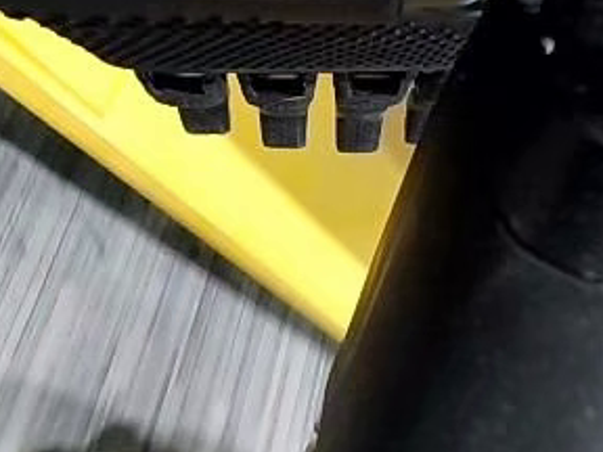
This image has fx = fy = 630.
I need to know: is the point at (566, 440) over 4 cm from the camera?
yes
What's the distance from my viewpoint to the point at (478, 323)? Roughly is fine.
It's about 6 cm away.
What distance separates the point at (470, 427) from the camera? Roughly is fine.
Roughly 6 cm.
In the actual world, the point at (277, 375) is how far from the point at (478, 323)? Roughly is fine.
Around 110 cm.
